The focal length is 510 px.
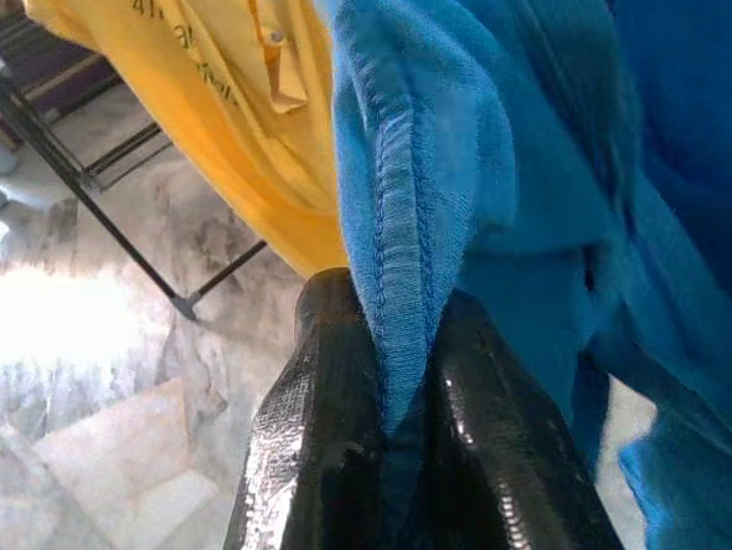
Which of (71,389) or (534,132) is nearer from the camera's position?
(534,132)

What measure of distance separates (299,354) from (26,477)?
1117mm

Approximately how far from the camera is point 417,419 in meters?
0.067

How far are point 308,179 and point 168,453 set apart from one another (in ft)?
1.875

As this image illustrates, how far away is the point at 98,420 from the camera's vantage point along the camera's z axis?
3.125ft

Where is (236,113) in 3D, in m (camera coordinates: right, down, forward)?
(-0.155, -0.192, 0.586)

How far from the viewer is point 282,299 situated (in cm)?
102.8

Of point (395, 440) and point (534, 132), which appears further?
point (534, 132)

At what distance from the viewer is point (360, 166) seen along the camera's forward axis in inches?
3.15

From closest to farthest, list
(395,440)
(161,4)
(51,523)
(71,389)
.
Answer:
(395,440) < (161,4) < (51,523) < (71,389)

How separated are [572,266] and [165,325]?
1.066 meters

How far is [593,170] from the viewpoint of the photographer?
0.120m

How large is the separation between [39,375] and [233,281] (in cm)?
46.8

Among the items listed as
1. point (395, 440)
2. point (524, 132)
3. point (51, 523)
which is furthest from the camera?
point (51, 523)

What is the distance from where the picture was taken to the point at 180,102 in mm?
580

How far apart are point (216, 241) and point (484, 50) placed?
116.1 centimetres

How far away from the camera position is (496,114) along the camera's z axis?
0.295ft

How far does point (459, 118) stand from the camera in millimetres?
79

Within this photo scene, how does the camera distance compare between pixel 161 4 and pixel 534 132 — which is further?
pixel 161 4

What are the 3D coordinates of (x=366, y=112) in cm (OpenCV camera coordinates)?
(0.0, -2.6, 8.1)

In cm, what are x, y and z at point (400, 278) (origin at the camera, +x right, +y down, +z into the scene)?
(0.5, 0.1, 6.9)

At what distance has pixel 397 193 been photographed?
0.236 ft
